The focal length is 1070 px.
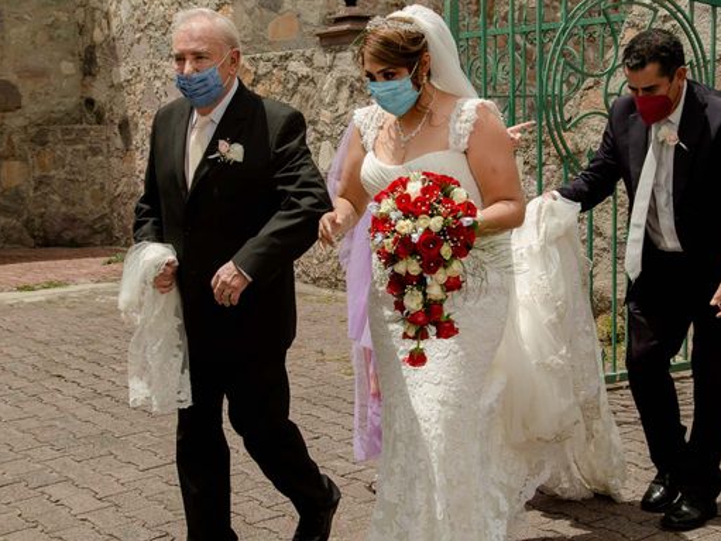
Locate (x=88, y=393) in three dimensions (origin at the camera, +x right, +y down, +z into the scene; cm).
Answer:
(-171, 77, 675)

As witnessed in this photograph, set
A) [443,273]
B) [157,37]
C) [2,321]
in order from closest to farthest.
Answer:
[443,273]
[2,321]
[157,37]

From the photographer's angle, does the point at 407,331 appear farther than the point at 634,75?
No

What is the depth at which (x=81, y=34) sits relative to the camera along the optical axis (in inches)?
517

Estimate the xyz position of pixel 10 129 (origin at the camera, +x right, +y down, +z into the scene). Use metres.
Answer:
(-4.15, -1.68, 12.74)

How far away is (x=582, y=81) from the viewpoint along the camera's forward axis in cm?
627

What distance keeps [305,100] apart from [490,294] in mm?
6483

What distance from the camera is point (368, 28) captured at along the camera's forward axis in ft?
12.0

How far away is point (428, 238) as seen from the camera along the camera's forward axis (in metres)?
3.29

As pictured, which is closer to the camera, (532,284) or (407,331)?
(407,331)

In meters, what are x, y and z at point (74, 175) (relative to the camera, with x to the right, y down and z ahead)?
(-3.44, -1.14, 12.88)

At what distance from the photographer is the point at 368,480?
16.5 ft

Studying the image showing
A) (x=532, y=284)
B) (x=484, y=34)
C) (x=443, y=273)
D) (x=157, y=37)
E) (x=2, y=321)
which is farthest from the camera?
(x=157, y=37)

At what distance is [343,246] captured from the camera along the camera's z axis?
180 inches

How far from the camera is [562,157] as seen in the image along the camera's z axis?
6.24m

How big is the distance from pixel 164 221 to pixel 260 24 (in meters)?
7.18

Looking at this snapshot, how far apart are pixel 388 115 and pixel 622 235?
14.3ft

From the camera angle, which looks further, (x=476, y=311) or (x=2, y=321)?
(x=2, y=321)

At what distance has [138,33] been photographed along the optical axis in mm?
12074

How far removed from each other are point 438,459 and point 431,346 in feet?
1.24

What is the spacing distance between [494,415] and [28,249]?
10.3 meters

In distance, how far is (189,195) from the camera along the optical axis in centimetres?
374

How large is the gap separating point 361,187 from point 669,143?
1313 mm
